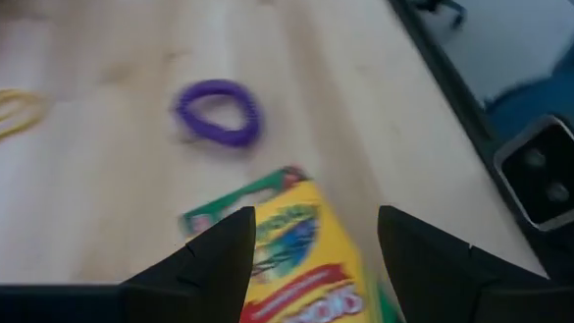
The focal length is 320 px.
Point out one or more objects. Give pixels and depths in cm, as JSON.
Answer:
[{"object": "box", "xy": [302, 262], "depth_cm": 14.8}]

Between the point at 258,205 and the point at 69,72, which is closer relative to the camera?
the point at 258,205

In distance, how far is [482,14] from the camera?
4.083 feet

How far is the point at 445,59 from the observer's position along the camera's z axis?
237 millimetres

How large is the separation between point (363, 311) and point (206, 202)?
9.6 cm

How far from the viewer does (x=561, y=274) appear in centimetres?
15.6

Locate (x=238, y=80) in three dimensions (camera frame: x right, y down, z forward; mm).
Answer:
(-34, -56, 222)

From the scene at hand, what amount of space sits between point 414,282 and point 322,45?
0.201m

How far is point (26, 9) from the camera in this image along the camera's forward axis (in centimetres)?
25.7

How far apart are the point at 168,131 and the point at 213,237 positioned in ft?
0.450

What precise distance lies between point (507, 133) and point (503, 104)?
0.030 m

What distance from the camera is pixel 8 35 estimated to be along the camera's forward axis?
24.1cm

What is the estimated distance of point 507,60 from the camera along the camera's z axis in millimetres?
1103

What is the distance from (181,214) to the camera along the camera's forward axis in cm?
17.1

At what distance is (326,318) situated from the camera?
13.6 cm

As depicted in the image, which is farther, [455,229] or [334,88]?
[334,88]

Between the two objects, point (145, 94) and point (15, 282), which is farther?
point (145, 94)

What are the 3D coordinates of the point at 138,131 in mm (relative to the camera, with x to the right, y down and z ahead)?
(-92, -19, 198)
